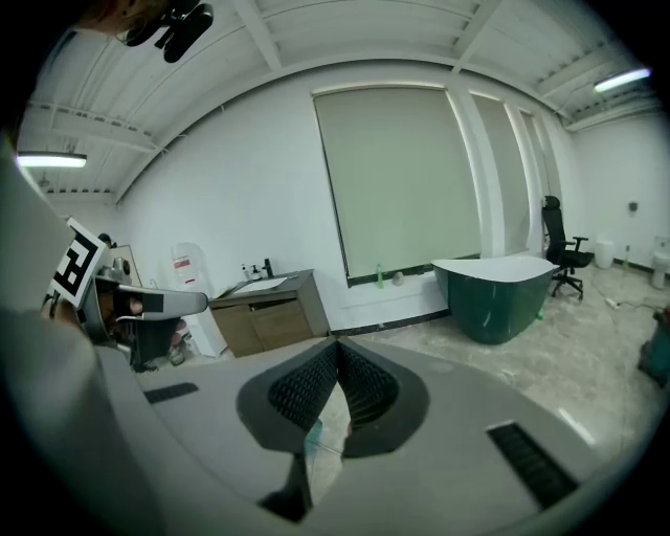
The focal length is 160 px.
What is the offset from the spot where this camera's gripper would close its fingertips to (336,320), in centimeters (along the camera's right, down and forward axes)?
(-0.3, 52.2, 139.4)

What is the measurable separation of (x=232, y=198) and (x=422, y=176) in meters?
1.868

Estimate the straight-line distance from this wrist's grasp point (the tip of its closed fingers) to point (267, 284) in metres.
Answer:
1.180

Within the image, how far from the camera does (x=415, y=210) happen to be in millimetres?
1403

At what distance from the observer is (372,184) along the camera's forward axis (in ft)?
4.553

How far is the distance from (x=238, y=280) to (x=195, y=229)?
80.0 cm

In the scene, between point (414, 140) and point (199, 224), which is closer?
point (414, 140)

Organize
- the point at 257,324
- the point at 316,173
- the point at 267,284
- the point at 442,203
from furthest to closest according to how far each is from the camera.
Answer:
the point at 442,203, the point at 316,173, the point at 267,284, the point at 257,324

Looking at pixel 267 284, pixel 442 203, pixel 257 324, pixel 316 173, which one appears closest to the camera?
pixel 257 324

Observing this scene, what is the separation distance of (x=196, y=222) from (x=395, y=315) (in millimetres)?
2356

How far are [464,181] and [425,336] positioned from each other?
1.618 metres

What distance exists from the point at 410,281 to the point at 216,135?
2.618 meters

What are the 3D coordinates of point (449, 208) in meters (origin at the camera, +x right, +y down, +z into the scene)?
(1.139, -0.547, 1.367)

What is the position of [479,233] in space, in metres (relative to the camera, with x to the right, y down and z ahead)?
(1.576, -0.317, 1.387)

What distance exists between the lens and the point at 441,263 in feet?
3.794

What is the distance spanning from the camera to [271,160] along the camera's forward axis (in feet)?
4.082

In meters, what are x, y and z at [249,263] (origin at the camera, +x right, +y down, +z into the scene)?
(-0.862, 0.007, 1.431)

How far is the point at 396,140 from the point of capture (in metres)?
1.272

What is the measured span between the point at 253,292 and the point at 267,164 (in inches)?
44.82

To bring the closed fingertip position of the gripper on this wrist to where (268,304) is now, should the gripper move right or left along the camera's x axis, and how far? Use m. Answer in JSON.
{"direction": "left", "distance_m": 0.458}

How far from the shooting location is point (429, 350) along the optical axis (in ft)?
3.555

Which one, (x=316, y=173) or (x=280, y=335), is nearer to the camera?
(x=280, y=335)

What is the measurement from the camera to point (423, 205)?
1.385 metres

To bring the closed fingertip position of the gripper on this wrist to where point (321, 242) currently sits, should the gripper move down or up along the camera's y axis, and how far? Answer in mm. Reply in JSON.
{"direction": "up", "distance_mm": 229}

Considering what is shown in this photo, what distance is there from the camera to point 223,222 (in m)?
1.375

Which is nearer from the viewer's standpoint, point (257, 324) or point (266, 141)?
point (257, 324)

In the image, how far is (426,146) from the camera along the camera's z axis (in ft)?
4.116
